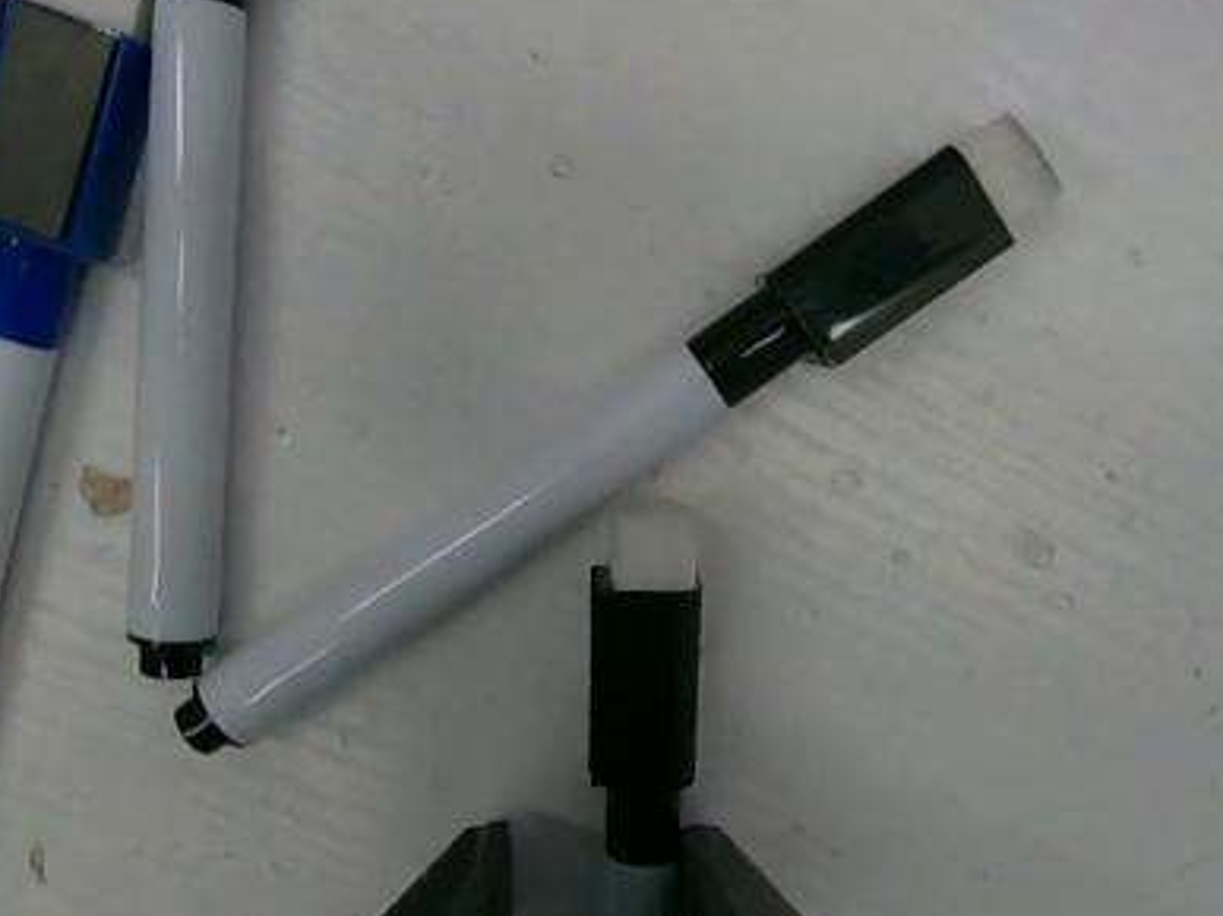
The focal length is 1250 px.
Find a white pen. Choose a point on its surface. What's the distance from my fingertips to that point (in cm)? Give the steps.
Where the fingertips would meet: pixel (591, 779), depth ≈ 14.9 cm
White pen: pixel (981, 191), depth ≈ 12.4 cm
Ahead = object depth − fingertip depth = 12.4 − 14.9 = -2.5 cm
Right of the fingertips ≈ 3.9 cm
Down from the fingertips ≈ -6.2 cm
Straight-line distance = √(ahead² + right² + down²) = √((-2.5)² + 3.9² + (-6.2)²) = 7.7 cm
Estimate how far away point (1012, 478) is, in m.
0.143
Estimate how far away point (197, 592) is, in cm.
13.7
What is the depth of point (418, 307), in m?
0.137
